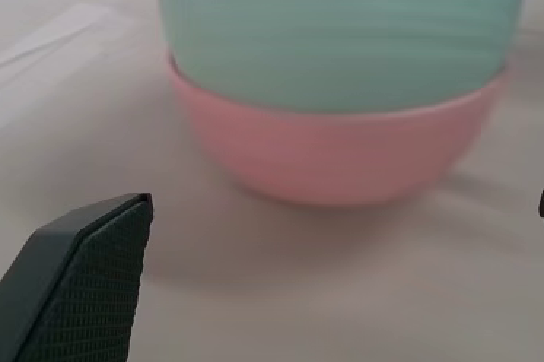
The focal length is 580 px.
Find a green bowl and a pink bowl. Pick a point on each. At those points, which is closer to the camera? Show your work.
Green bowl: pixel (315, 29), depth ≈ 17.3 cm
Pink bowl: pixel (302, 158), depth ≈ 19.8 cm
Comparison: 17.3 < 19.8
Answer: green bowl
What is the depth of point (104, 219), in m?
0.08
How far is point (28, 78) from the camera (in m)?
0.34
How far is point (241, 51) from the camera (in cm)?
18.4
